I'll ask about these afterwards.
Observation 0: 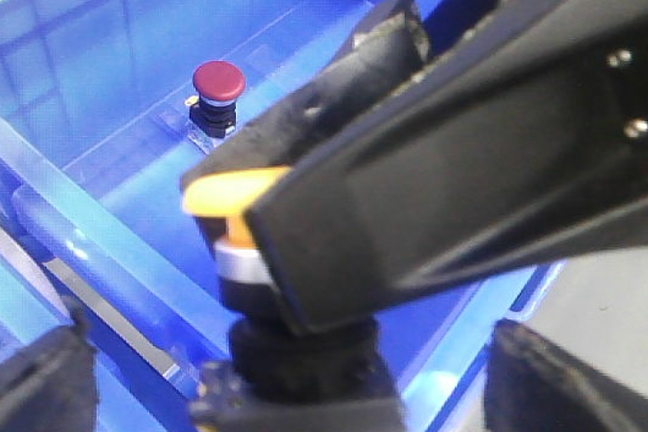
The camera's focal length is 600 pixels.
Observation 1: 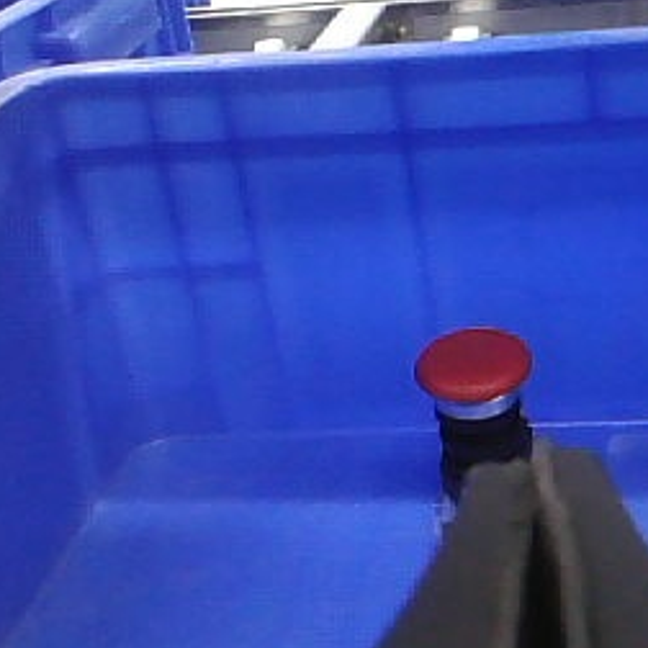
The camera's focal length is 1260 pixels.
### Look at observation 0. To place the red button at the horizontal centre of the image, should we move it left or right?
Right.

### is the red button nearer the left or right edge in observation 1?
Right.

